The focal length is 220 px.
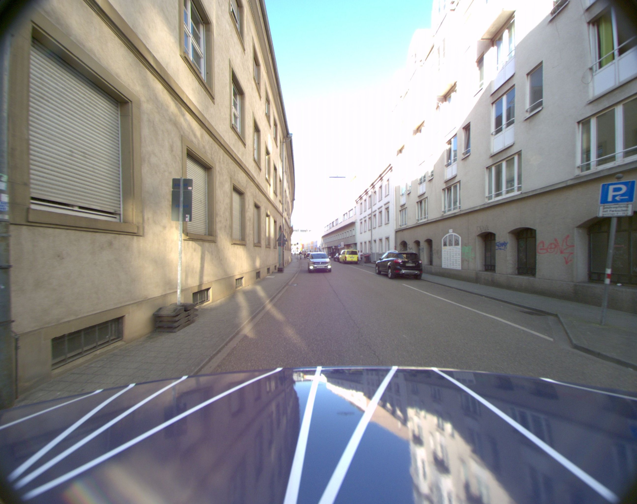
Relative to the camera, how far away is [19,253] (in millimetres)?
2379

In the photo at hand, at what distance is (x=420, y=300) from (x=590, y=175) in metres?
5.68

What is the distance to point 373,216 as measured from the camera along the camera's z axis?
92.3 ft

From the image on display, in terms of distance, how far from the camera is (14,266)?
2332mm

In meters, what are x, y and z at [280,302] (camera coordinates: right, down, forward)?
(-1.37, 1.65, 7.81)

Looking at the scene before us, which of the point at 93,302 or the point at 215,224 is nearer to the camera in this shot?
the point at 93,302

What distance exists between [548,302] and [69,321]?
11268 millimetres

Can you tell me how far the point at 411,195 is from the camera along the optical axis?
1758 centimetres

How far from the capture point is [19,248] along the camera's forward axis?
238 centimetres

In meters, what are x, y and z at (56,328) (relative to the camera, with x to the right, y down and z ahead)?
(-3.18, 0.89, 2.70)

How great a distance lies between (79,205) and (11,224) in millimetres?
971

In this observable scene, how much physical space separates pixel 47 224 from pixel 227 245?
5024 mm

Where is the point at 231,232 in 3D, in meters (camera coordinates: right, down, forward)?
(-3.20, -0.78, 8.10)

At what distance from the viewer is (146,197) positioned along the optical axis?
4.13m

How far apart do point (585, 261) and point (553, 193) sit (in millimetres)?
2192

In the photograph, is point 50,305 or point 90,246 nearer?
point 50,305

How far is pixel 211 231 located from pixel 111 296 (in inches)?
135

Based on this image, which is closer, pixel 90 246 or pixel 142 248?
pixel 90 246

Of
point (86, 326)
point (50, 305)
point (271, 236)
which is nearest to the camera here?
point (50, 305)

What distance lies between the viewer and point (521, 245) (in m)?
8.61

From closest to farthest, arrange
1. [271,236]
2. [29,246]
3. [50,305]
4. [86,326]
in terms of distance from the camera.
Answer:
[29,246] < [50,305] < [86,326] < [271,236]

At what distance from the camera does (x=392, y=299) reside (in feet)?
26.0

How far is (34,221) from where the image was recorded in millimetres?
2665
